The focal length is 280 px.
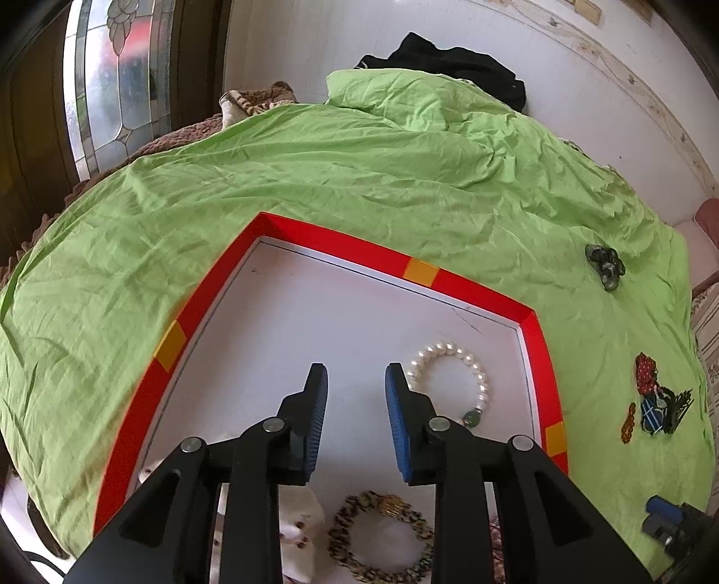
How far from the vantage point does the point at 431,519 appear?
116 mm

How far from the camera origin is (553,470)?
0.162ft

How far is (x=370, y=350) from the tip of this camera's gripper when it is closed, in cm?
5.2

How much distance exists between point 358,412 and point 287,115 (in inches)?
18.22

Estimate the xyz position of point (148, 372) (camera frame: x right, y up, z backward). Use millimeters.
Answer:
(-105, -36, -107)

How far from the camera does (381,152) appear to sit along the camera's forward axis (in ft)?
1.227

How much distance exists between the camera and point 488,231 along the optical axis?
1.141 ft

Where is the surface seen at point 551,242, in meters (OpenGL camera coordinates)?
(0.334, 0.100, -0.382)

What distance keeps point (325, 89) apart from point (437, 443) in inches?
38.43

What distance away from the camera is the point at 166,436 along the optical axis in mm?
111

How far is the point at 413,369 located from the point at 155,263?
209mm

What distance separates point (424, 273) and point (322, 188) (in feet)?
0.497

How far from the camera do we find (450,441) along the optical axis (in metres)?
0.069

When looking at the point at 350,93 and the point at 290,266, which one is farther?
the point at 350,93

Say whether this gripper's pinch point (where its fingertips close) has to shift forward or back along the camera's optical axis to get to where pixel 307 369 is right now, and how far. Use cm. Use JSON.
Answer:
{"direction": "forward", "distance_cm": 3.1}

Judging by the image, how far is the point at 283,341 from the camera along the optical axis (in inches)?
6.65

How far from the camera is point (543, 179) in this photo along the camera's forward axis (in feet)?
1.350

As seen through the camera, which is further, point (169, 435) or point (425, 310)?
point (425, 310)

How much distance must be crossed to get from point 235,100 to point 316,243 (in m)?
0.444

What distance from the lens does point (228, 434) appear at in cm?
12.3

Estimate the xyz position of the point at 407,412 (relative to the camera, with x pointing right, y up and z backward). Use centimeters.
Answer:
(1.7, -3.7, -8.6)

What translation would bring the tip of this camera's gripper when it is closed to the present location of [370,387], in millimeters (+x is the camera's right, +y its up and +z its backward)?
(8, -19, -34)

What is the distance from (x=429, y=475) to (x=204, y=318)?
0.154 metres

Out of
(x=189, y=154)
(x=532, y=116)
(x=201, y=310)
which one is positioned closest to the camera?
(x=201, y=310)

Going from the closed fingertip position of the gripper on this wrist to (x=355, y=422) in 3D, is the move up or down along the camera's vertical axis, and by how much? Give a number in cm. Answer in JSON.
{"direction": "down", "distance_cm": 3.5}

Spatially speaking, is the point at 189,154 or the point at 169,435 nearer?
the point at 169,435

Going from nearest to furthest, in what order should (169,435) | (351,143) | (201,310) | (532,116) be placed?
(169,435) < (201,310) < (351,143) < (532,116)
